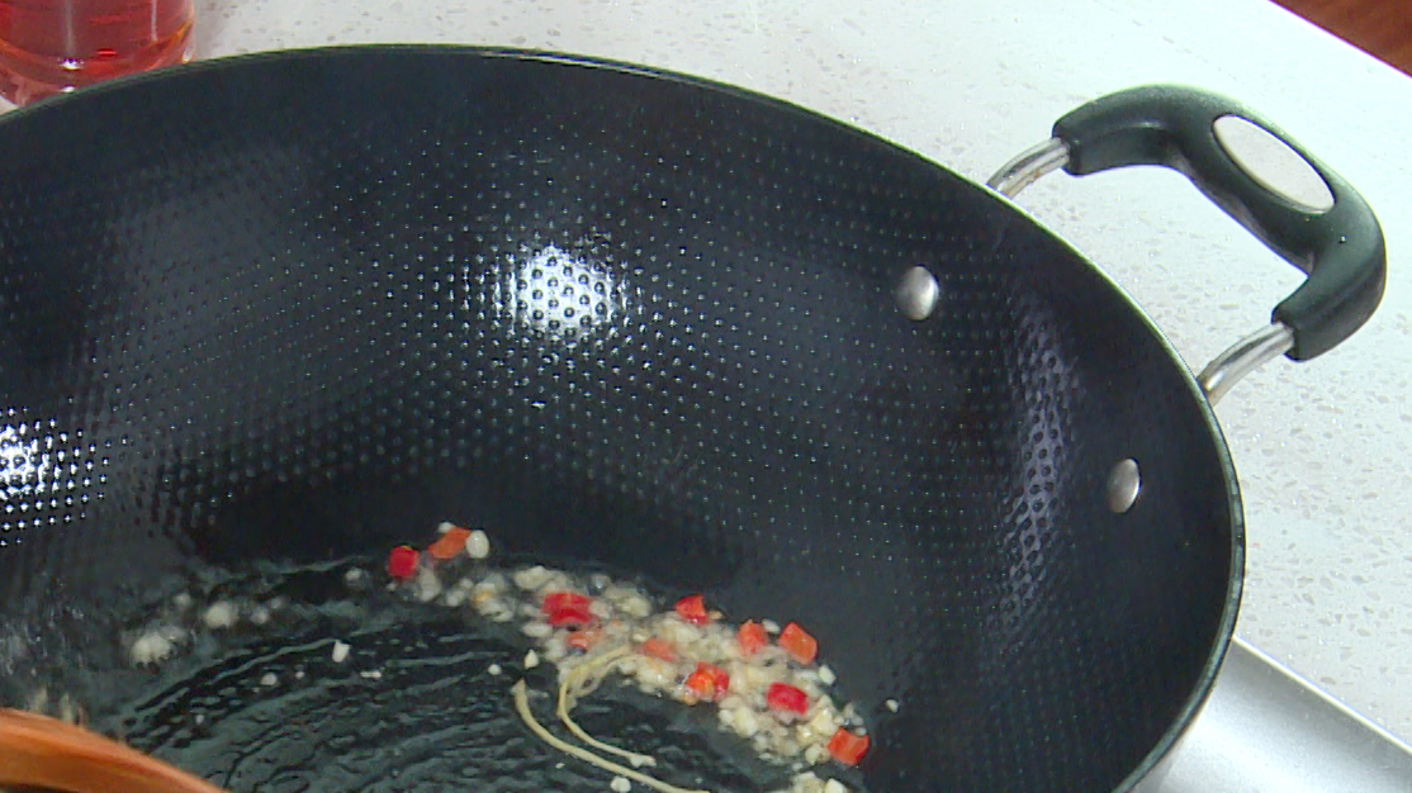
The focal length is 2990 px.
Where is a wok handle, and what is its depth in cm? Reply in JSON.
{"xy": [1242, 195], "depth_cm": 65.8}
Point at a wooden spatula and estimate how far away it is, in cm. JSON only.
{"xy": [72, 772], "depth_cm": 58.1}
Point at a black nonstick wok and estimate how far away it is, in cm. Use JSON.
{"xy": [538, 418], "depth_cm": 75.7}
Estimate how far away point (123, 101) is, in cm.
70.0
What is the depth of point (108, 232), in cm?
71.6
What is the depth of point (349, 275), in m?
0.75
